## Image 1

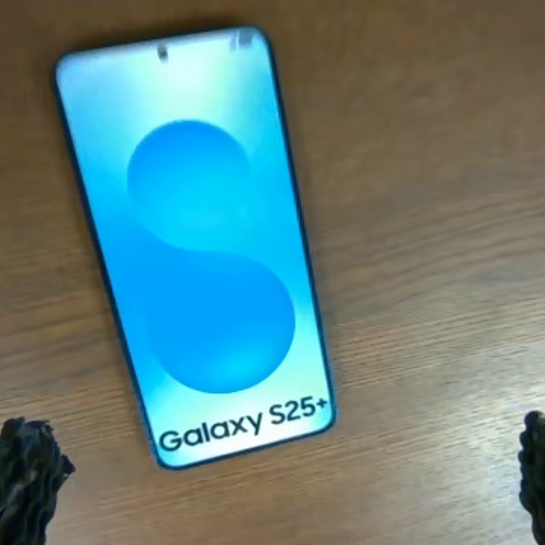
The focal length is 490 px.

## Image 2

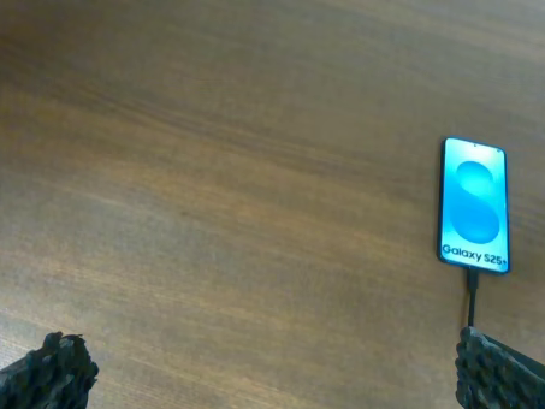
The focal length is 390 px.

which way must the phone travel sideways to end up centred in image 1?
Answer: right
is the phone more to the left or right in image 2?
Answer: right
